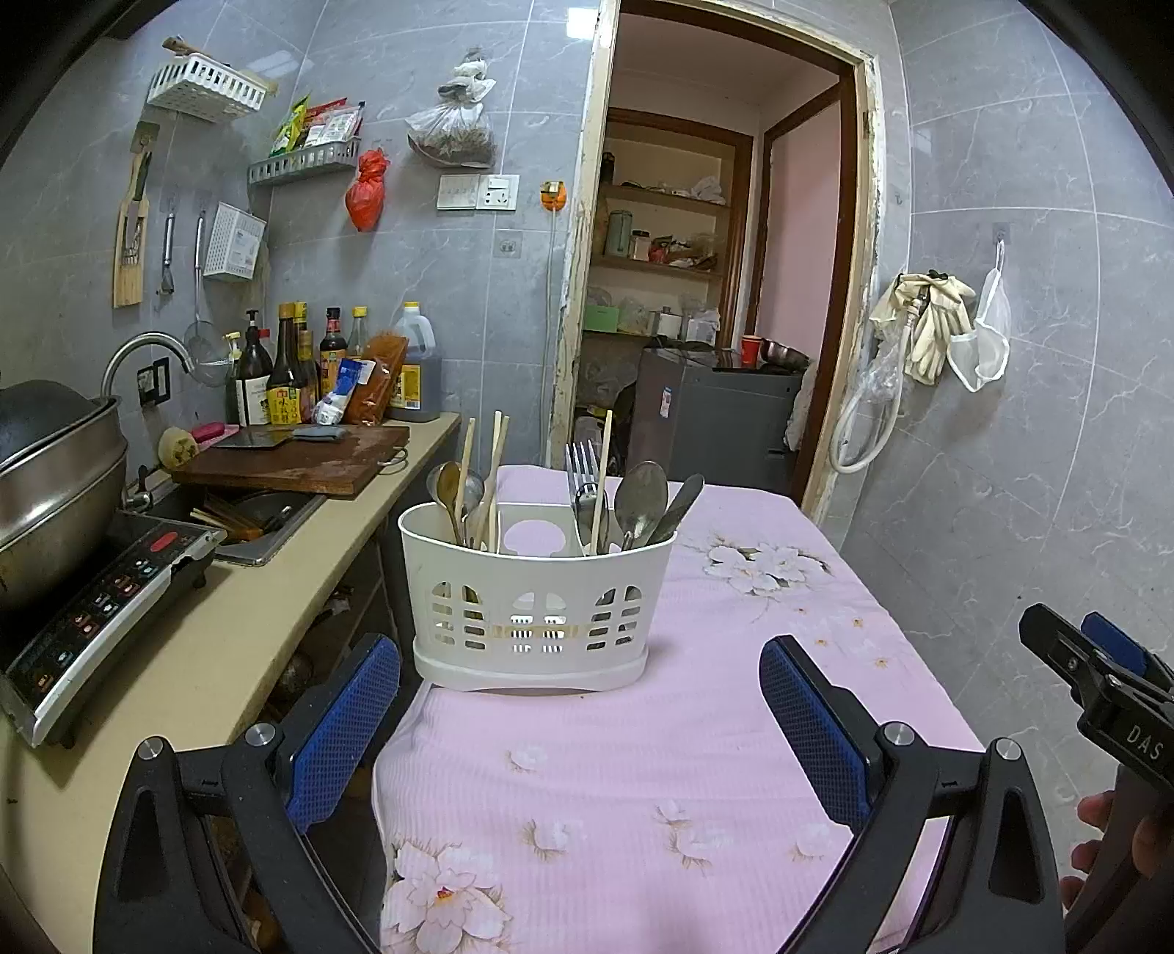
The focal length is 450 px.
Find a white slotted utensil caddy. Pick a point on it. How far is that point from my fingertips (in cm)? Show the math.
Where the fingertips would meet: at (579, 629), depth ~ 13.1 cm
White slotted utensil caddy: at (499, 621), depth ~ 28.7 cm
Ahead = object depth - fingertip depth = 28.7 - 13.1 = 15.6 cm
Right of the fingertips ~ -5.2 cm
Down from the fingertips ~ 3.7 cm
Distance = sqrt(ahead**2 + right**2 + down**2) = sqrt(15.6**2 + (-5.2)**2 + 3.7**2) = 16.9 cm
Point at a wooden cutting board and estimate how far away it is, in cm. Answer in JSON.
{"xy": [340, 468], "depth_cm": 56.8}
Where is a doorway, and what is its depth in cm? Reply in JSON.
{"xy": [853, 223], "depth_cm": 82.8}
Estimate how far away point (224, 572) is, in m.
0.364
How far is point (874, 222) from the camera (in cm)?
77.6
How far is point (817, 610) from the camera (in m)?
0.433
